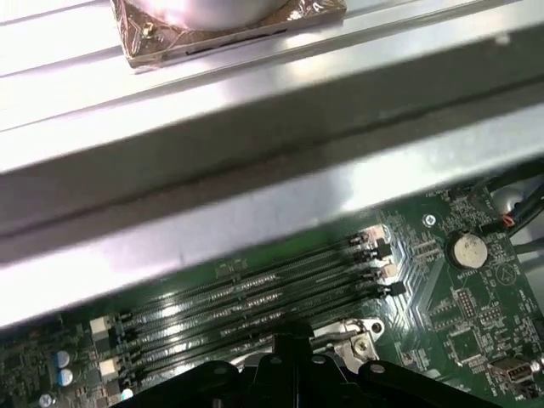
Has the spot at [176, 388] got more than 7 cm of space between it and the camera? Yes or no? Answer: yes
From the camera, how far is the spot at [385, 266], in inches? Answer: 7.0 in
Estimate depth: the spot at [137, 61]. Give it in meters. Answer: 0.232 m
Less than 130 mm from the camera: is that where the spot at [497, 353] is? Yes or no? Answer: no
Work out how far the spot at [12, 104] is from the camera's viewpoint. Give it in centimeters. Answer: 21.9 cm
